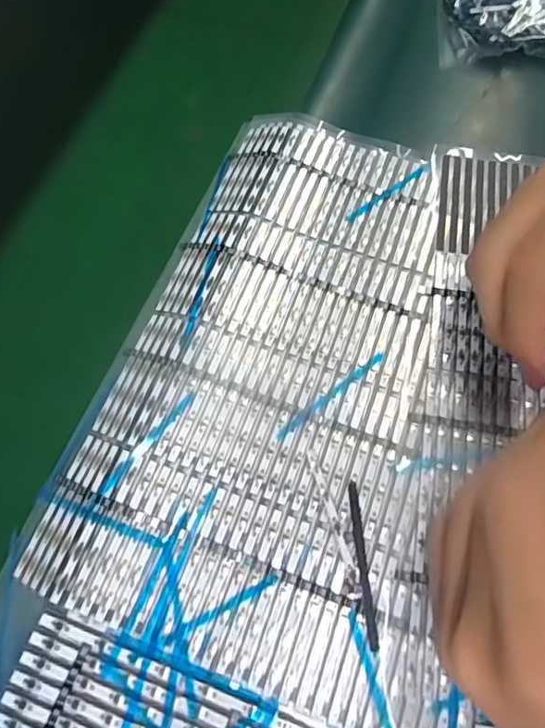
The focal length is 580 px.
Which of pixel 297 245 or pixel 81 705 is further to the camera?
pixel 297 245

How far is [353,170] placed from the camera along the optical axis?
30.9 centimetres

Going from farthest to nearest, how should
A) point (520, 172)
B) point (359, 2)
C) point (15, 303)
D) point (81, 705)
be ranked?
point (15, 303) → point (359, 2) → point (520, 172) → point (81, 705)

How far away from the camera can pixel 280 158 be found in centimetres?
30.9

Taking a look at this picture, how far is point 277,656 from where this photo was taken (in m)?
0.259

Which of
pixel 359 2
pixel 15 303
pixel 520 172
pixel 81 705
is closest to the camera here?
pixel 81 705

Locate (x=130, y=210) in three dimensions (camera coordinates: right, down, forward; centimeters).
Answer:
(-13.8, -15.8, 57.2)

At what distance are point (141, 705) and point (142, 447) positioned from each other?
9.2 cm

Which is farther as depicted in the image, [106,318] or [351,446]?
[106,318]

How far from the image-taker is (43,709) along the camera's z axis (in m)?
0.264

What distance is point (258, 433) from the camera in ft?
0.919

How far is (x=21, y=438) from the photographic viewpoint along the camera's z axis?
543 mm

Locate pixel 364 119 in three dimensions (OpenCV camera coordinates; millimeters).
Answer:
(56, -149, 320)

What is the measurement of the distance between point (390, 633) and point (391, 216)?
0.189 metres

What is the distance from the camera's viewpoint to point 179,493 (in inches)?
10.88

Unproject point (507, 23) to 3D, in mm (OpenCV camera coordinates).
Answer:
(148, -214, 312)

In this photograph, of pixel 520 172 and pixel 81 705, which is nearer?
pixel 81 705

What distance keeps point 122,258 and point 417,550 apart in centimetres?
42.2

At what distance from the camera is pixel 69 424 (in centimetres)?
55.6

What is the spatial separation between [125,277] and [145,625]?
0.379 m

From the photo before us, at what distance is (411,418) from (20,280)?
0.423 metres

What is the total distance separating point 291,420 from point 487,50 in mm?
252

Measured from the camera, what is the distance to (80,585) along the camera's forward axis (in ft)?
0.891
